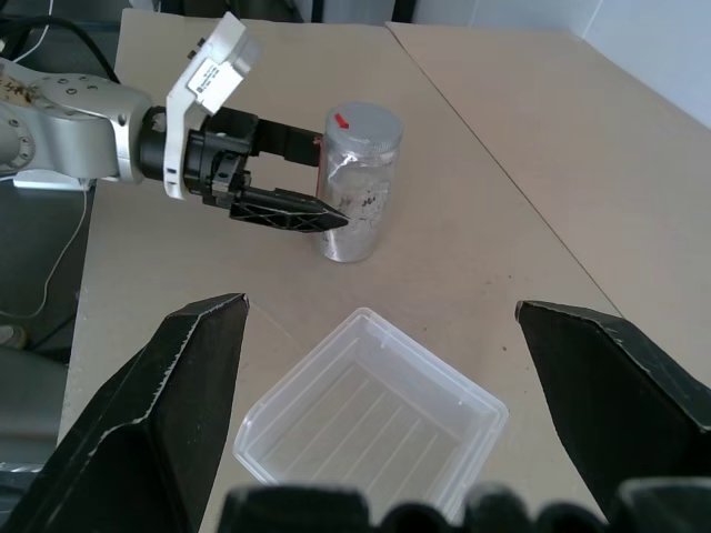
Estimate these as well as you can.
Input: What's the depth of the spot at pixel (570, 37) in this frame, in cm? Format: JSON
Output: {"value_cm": 85.6}
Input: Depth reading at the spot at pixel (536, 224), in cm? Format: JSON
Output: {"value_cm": 42.0}
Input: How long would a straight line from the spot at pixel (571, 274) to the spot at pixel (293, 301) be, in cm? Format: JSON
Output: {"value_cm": 24.1}
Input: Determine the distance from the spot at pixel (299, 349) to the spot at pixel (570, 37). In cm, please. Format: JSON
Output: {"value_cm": 89.2}
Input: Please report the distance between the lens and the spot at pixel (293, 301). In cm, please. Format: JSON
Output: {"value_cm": 31.6}
